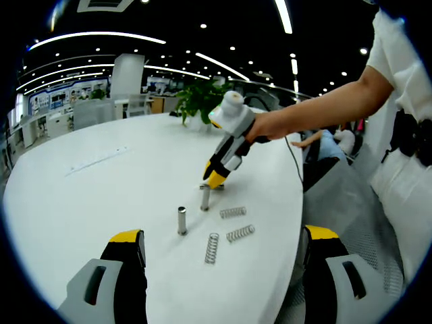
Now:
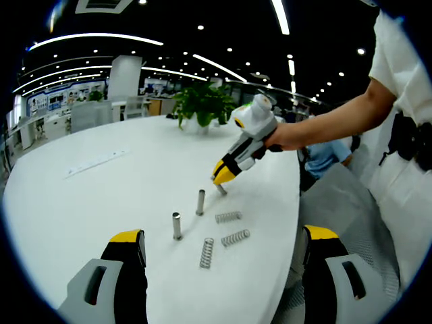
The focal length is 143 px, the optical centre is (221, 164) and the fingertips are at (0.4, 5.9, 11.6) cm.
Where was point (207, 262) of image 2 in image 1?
[212, 257]
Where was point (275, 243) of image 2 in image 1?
[279, 239]
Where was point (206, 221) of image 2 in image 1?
[211, 217]
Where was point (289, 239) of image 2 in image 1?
[293, 235]
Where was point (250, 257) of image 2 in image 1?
[255, 253]
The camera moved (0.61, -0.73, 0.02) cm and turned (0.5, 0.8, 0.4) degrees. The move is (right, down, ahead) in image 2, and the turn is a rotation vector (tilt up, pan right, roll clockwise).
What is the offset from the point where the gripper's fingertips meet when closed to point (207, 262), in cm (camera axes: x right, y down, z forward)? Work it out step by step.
Match in image 1: (212, 257)
Lens distortion: too large to triangulate
Depth by eye ≈ 18.6 cm
Right of the camera ≈ -2.1 cm
Down from the camera ≈ 15.4 cm
From the fingertips = (right, down, depth) - fingertips = (-2.1, 15.4, 18.6) - (0.4, 5.9, 11.6) = (-2.5, 9.5, 7.0) cm
Would the fingertips close on that exact spot? no
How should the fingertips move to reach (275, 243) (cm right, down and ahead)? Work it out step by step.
Match in image 1: (279, 239)
Lens distortion: too large to triangulate
Depth by eye ≈ 23.5 cm
Right of the camera ≈ 10.5 cm
Down from the camera ≈ 15.4 cm
From the fingertips = (right, down, depth) - fingertips = (10.5, 15.4, 23.5) - (0.4, 5.9, 11.6) = (10.1, 9.5, 11.9) cm
Would the fingertips close on that exact spot? no
